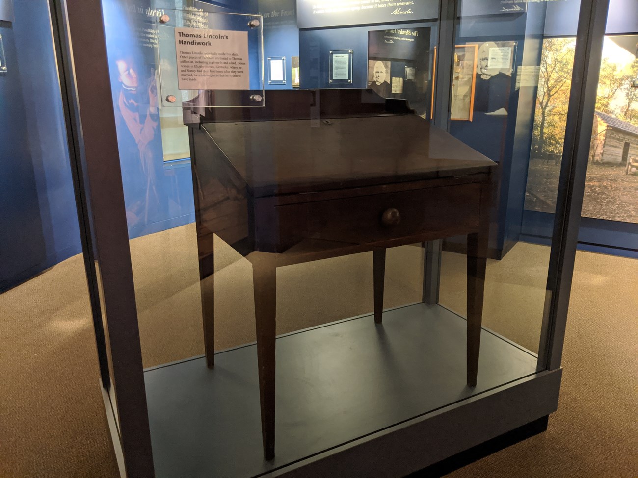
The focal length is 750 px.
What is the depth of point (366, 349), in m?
2.783
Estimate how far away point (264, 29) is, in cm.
186.7
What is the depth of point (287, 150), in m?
1.966
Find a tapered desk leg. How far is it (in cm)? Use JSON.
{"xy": [266, 344], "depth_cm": 203.9}
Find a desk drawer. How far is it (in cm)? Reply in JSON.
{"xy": [375, 217], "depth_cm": 209.0}
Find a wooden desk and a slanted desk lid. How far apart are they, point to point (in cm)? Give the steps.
Wooden desk: at (330, 199), depth ≈ 198.8 cm
Slanted desk lid: at (341, 153), depth ≈ 205.0 cm
Offset in the image plane ≈ 13.4 cm
Depth offset = 205.0 − 198.8 = 6.2 cm
Straight-line distance = √(offset in the image plane² + depth offset²) = √(13.4² + 6.2²) = 14.8 cm
